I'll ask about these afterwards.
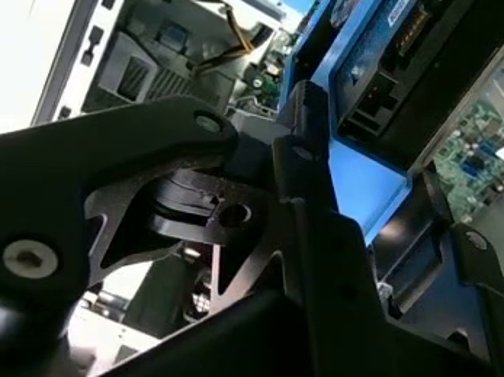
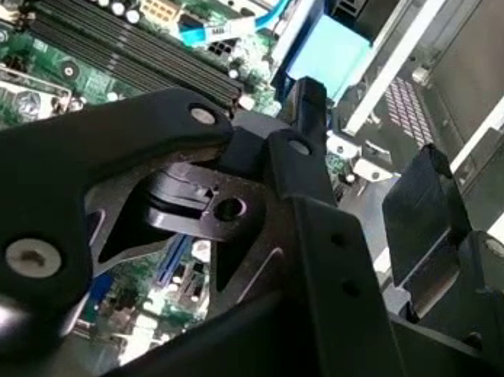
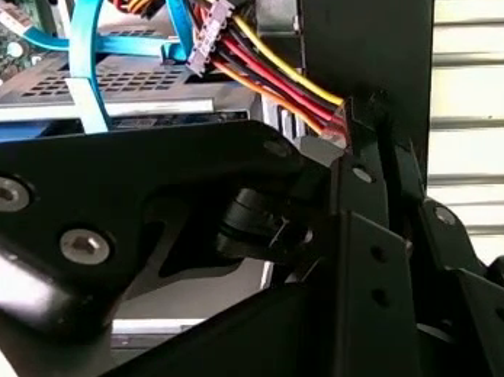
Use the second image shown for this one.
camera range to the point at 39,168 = 82 mm.
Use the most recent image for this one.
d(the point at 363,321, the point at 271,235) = 39 mm.
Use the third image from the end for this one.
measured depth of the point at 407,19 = 134 mm.
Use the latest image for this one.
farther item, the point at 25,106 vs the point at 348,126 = The point at 25,106.
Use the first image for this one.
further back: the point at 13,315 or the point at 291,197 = The point at 291,197.
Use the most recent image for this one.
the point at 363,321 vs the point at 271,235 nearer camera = The point at 363,321.
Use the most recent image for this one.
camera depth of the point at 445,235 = 118 mm.
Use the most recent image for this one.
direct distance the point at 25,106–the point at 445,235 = 155 mm.
